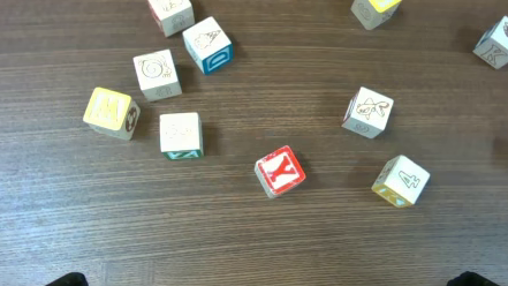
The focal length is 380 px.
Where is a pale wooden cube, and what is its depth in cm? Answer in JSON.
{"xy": [502, 42], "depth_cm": 33.8}
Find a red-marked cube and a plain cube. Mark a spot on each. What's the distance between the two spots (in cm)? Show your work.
Red-marked cube: pixel (278, 168), depth ≈ 29.1 cm
Plain cube: pixel (209, 45), depth ≈ 30.9 cm
Gap across the image ≈ 11.6 cm
Depth gap = 30.9 - 29.1 = 1.8 cm
Straight-line distance = √(gap across the image² + depth gap²) = √(11.6² + 1.8²) = 11.7 cm
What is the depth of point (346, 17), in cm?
36.2
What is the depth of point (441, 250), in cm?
32.0
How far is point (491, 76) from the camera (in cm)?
36.3
